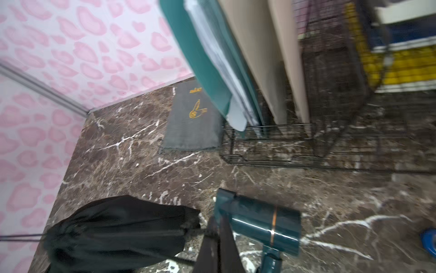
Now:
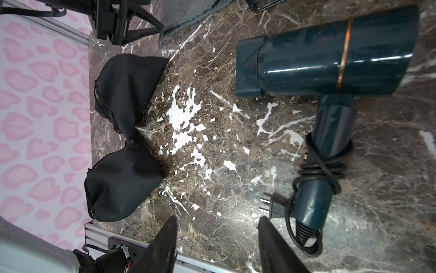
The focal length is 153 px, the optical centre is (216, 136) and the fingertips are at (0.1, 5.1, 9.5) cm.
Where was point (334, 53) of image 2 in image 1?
[269, 224]
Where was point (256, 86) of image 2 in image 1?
[226, 224]
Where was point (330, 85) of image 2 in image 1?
[267, 241]
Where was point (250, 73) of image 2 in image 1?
[223, 214]
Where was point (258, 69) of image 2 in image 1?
[229, 214]
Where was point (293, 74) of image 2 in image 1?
[248, 227]
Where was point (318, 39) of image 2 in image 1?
[262, 212]
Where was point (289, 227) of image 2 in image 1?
out of view
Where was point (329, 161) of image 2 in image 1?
out of view
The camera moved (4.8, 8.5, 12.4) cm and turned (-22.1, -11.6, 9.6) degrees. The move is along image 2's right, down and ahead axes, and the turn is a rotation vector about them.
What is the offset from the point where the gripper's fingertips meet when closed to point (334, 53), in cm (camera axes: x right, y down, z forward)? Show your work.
Match in image 1: (269, 224)
Lens distortion: small, but non-square pixels can throw off triangulation
Estimated depth ≈ 13.5 cm
Right of the camera ≈ 10.4 cm
Down from the camera ≈ -6.9 cm
From the fingertips = (right, down, depth) - fingertips = (10.4, -6.9, 13.5) - (0.1, 5.1, 9.5) = (10.3, -12.0, 4.0) cm
Would closing now pinch that exact spot? no
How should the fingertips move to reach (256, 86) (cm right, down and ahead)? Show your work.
Match in image 1: (226, 224)
Lens distortion: small, but non-square pixels can throw off triangulation
Estimated depth ≈ 19.6 cm
Right of the camera ≈ 5.1 cm
Down from the camera ≈ -6.1 cm
From the fingertips = (right, down, depth) - fingertips = (5.1, -6.1, 19.6) - (0.1, 5.1, 9.5) = (5.0, -11.2, 10.1) cm
Would closing now pinch that exact spot? no
